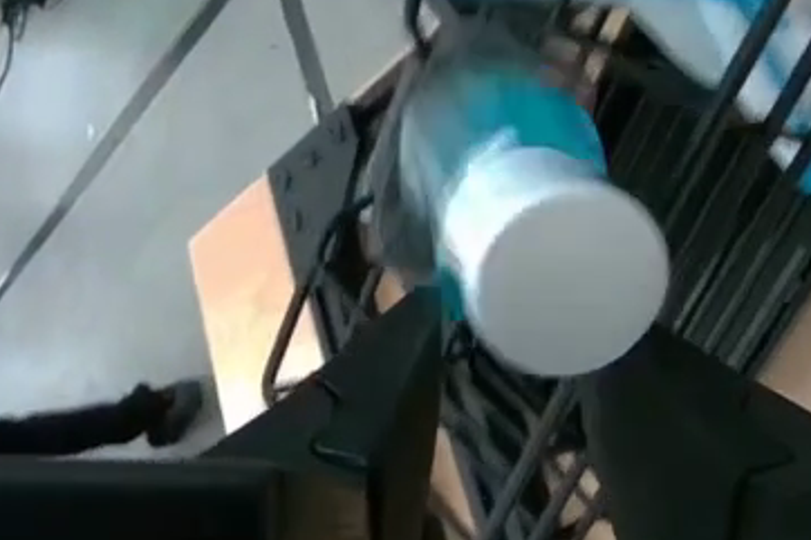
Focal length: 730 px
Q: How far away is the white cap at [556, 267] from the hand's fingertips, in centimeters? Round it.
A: 4 cm
